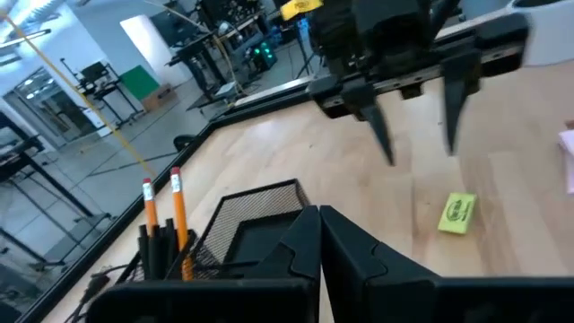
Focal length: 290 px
the spot at pixel column 189, row 190 depth (inches): 21.3
the spot at pixel column 338, row 196 distance to camera (inches): 13.6
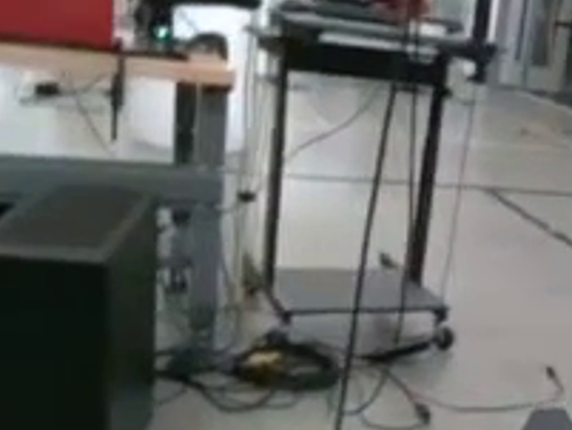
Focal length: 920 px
the spot at pixel column 197, row 109 depth (inches): 107.0
the spot at pixel column 229, row 400 distance to camera (inches): 98.7
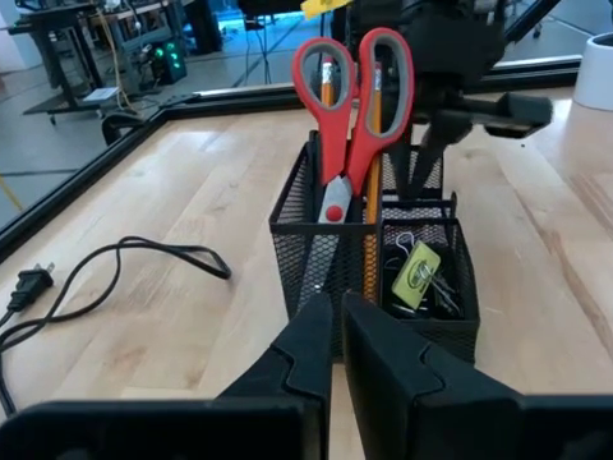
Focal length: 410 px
the spot at pixel column 83, row 247 depth (inches): 16.0
the spot at pixel column 96, row 96 distance to camera (inches): 150.6
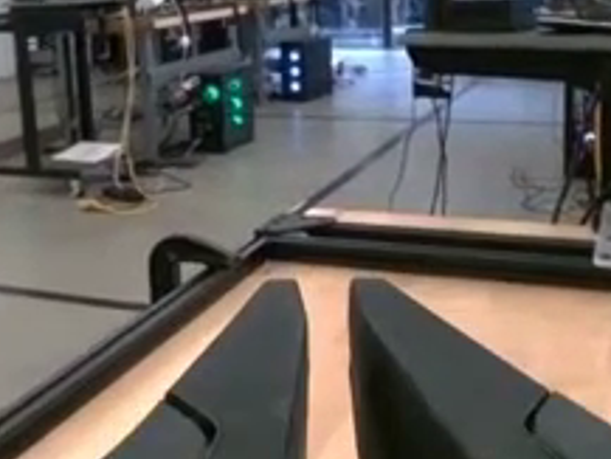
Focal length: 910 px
the spot at pixel column 167, row 116 depth (inches): 198.0
the spot at pixel column 468, row 26 distance to camera (inches): 56.1
